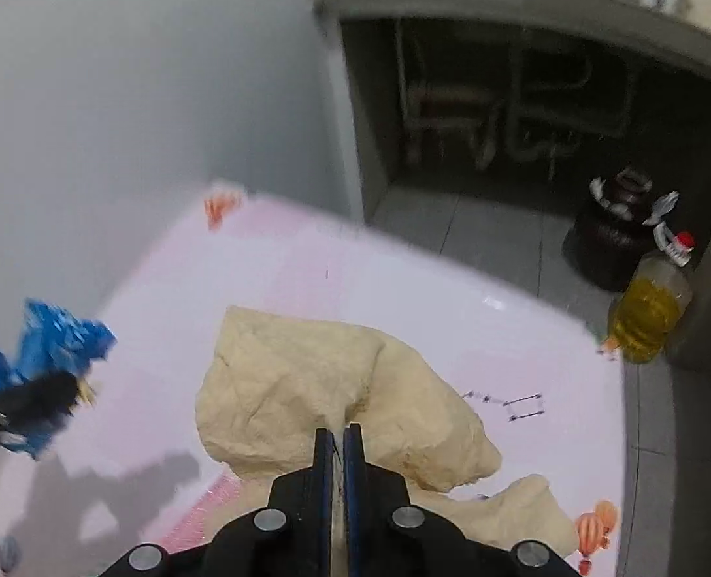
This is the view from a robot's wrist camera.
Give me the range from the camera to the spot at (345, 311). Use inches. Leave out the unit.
15.6
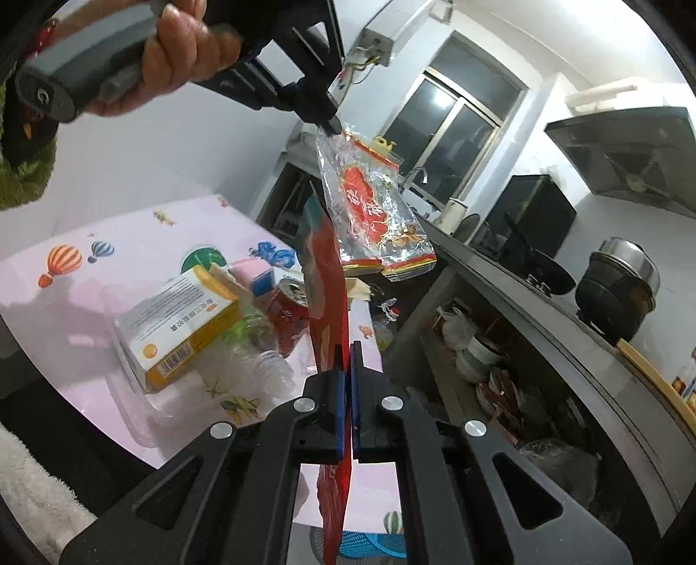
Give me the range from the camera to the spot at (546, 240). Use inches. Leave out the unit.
45.0
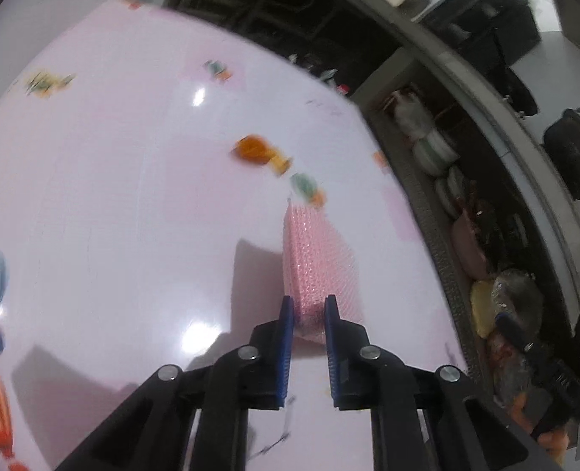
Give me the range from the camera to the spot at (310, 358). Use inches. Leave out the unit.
7.1
